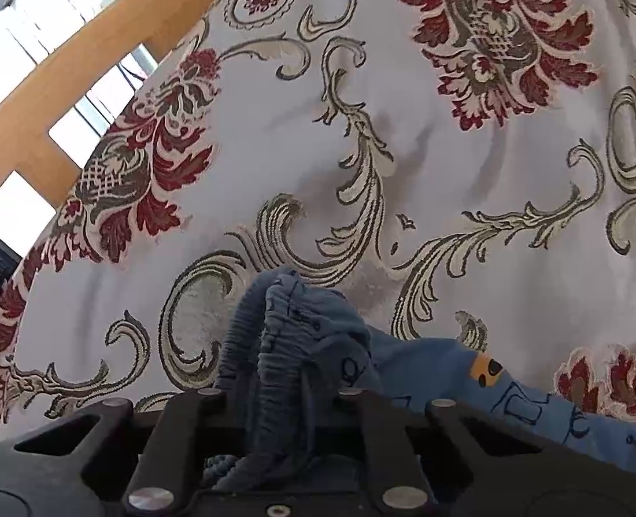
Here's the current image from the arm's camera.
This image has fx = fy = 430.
- Tell me how far it is between the surface at (616, 54) and the surface at (94, 444). Write numbers in words.
- Thirty-three centimetres.
- Tell me how far it is between the surface at (605, 347) and the surface at (71, 287). Write numbers in words.
- Twenty-eight centimetres.
- Tell me how far it is between the surface at (246, 117) and the surface at (398, 257). Write numbers in words.
- Twelve centimetres.
- quick q: the surface at (94, 444) farther from cam than the surface at (616, 54)? Write 1 for yes and 0 for no.
- 0
- how far past the surface at (605, 347) is the surface at (398, 257), depth-wise
Write numbers in words.
- Six centimetres.
- Depth of the surface at (461, 57) from the viewer? Write numbers in words.
- Twenty-five centimetres.
